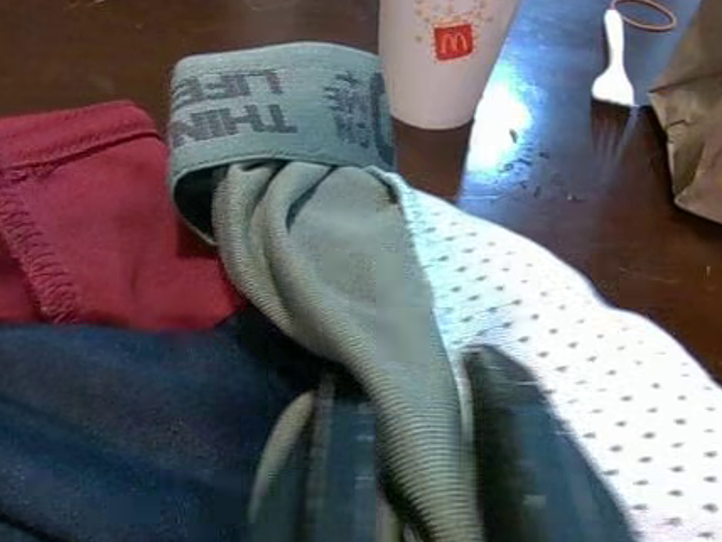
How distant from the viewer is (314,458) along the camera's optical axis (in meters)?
0.073

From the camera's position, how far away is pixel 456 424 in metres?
0.082

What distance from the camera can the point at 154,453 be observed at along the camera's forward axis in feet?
0.335

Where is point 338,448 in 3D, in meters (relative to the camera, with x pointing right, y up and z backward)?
(-0.002, -0.019, -0.073)

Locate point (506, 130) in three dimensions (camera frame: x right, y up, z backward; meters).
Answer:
(0.083, 0.079, -0.391)

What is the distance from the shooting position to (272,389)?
10.8cm

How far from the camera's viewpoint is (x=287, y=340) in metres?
0.112

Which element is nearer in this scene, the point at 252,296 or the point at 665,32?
the point at 252,296

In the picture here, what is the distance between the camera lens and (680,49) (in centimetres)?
37.0

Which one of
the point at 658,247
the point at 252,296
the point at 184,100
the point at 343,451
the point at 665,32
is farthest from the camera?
the point at 665,32

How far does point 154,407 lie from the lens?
4.16 inches

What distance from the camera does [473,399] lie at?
0.279 feet

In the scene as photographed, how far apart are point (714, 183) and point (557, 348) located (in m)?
0.261

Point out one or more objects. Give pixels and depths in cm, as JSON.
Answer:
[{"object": "soft grey ribbed garment", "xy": [343, 298], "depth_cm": 9.3}]

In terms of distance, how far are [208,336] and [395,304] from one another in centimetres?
3.8

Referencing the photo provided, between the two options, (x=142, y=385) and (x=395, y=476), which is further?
(x=142, y=385)

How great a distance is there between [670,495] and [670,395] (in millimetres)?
23

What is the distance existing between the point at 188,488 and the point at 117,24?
0.396 metres
